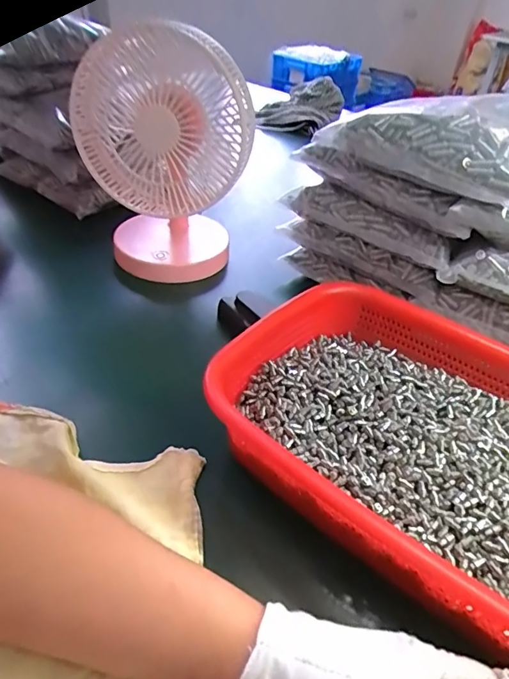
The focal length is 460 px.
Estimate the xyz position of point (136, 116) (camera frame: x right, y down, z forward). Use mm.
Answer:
(-110, -209, 434)

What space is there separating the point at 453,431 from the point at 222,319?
25.9 cm

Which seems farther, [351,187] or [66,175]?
[66,175]

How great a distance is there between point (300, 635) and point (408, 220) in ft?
1.129

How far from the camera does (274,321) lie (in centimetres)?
37.2

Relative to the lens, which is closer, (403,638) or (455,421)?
(403,638)

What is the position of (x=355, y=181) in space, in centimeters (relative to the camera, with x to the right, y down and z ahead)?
(9.7, -15.2, 44.7)

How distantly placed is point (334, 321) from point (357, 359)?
52 millimetres

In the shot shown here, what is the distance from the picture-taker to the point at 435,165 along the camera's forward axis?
1.212ft

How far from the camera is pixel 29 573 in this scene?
214 mm

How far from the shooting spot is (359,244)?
0.477m

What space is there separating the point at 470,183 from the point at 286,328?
18.2 cm

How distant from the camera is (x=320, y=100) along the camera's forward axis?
1.044 metres

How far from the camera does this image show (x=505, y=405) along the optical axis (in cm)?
36.6

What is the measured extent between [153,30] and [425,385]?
407mm

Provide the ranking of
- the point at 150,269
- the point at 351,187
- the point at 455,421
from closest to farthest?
the point at 455,421 < the point at 351,187 < the point at 150,269

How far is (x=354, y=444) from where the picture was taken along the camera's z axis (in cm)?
31.8

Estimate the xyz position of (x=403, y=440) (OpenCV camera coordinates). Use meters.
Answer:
(0.101, 0.069, 0.315)

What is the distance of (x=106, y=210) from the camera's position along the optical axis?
2.017 ft

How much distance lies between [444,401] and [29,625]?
0.977 feet

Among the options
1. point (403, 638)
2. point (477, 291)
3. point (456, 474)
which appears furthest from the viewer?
point (477, 291)

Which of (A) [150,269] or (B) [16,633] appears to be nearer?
(B) [16,633]

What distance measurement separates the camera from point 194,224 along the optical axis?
571 mm
